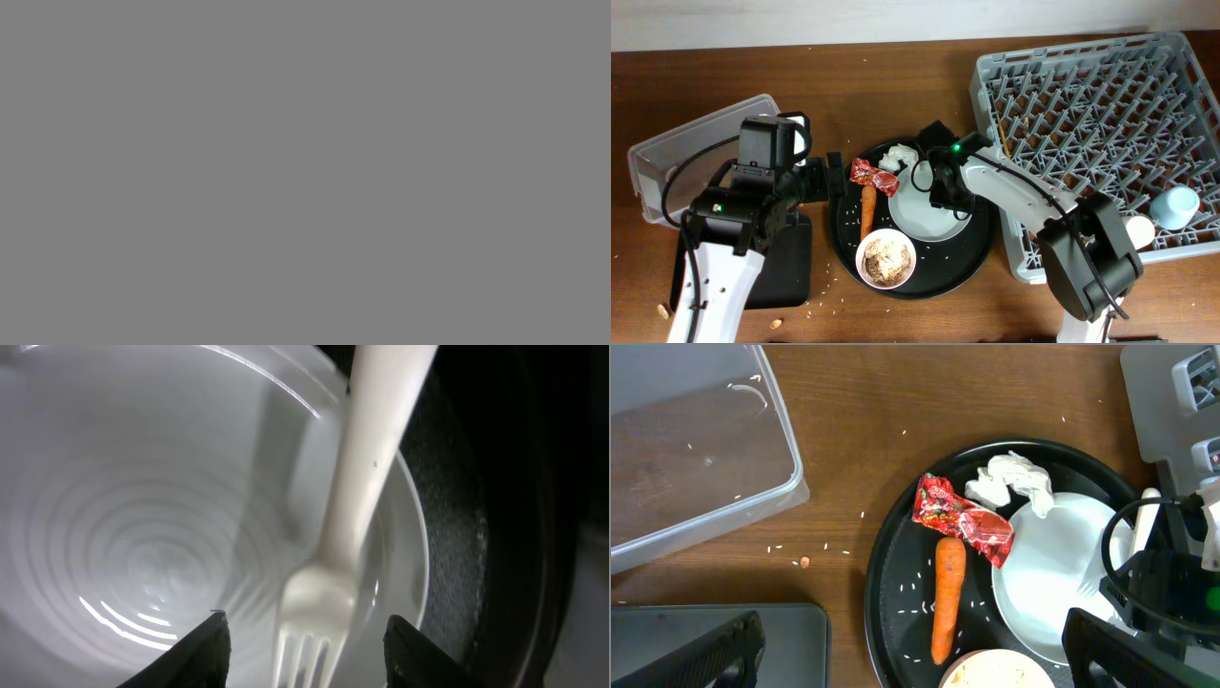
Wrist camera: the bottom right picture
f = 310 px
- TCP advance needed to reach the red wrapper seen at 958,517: 22.6 cm
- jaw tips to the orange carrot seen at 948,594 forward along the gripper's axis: 17.7 cm
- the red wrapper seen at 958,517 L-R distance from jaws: 4.5 cm to the right
